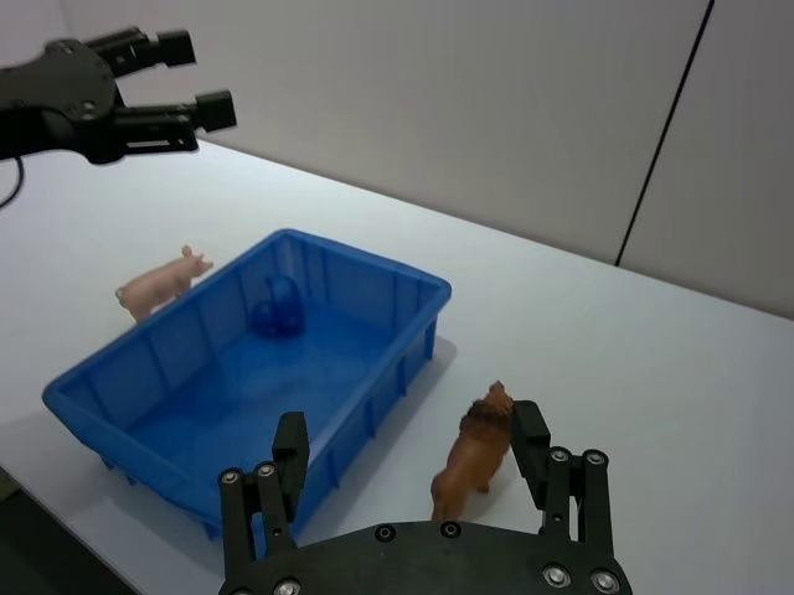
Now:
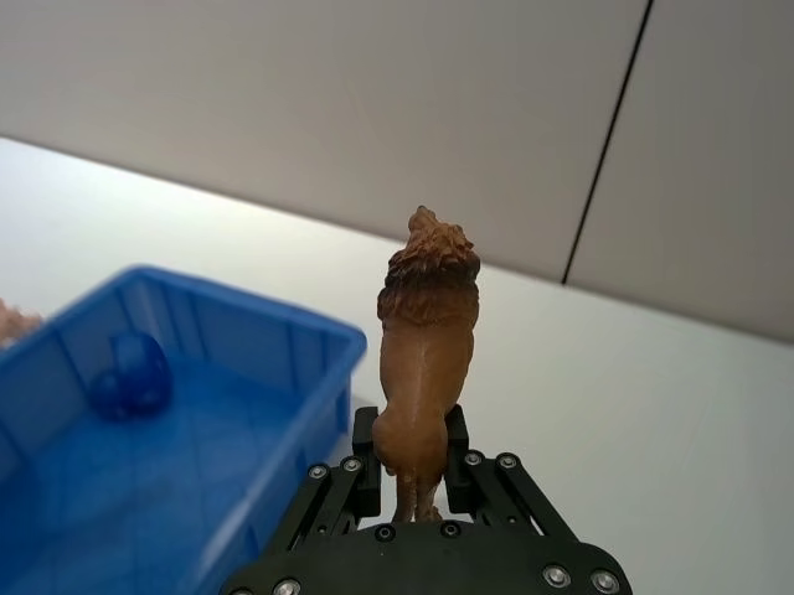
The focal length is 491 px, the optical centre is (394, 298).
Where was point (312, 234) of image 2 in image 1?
[404, 215]
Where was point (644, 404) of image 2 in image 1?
[671, 362]
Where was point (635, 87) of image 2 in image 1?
[684, 101]
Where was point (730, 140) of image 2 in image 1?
[765, 148]
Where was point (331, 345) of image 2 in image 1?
[425, 290]
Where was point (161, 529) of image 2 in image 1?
[303, 406]
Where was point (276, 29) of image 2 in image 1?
[388, 47]
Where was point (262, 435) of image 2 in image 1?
[369, 356]
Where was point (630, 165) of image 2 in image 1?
[678, 166]
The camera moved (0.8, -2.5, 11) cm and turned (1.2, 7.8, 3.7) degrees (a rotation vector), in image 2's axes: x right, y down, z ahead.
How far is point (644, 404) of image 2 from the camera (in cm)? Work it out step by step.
Match in image 1: (671, 362)
Lens distortion: small
Without the rotation = (671, 362) rotated by (-1.2, -7.8, -3.7) degrees = (593, 353)
Shift in x = 593 - 644 = -51 px
Pixels from centre = 593 - 394 = 199 px
Depth = (focal length * move right - pixels from centre * move ahead) / shift = (491 * 0.8 - 199 * 11) / (-51) = (392.8 - 2189) / (-51) = -1796.2 / (-51) = 35.2 cm
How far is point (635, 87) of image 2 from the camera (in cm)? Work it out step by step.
Match in image 1: (684, 101)
Lens distortion: small
Without the rotation = (684, 101) rotated by (-1.2, -7.8, -3.7) degrees = (587, 110)
Shift in x = 587 - 635 = -48 px
Pixels from centre = 587 - 394 = 193 px
Depth = (focal length * move right - pixels from centre * move ahead) / shift = (491 * 0.8 - 193 * 11) / (-48) = (392.8 - 2123) / (-48) = -1730.2 / (-48) = 36.0 cm
